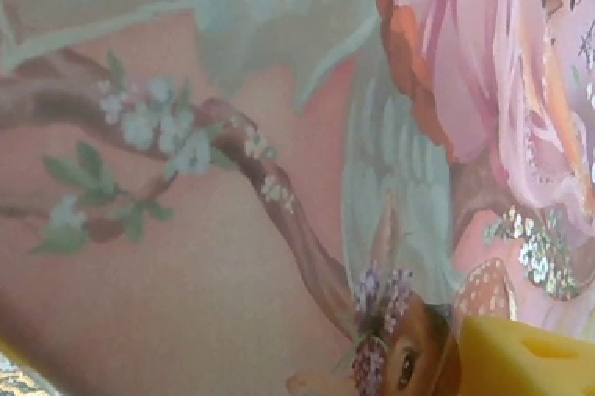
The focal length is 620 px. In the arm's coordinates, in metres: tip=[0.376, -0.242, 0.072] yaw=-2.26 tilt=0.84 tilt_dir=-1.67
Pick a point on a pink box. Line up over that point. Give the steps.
Pink box: pixel (219, 60)
Where the gripper would land: (219, 354)
Gap right in the picture ≈ -0.023 m
Gap up in the picture ≈ 0.041 m
Picture right, in the arm's axes = (cos(yaw), sin(yaw)) = (cos(-2.26), sin(-2.26)) = (-0.636, -0.772)
Picture up, in the arm's axes = (-sin(yaw), cos(yaw)) = (0.772, -0.636)
Move = gap right * picture right + gap up * picture up = -0.023 * (-0.636, -0.772) + 0.041 * (0.772, -0.636) = (0.046, -0.008) m
Target = tip + move = (0.376, -0.242) + (0.046, -0.008) = (0.422, -0.250) m
Distance to move = sqrt(0.046^2 + (-0.008)^2) = 0.047 m
Already lined up (within 0.02 m)? 0.047 >= 0.02, so no
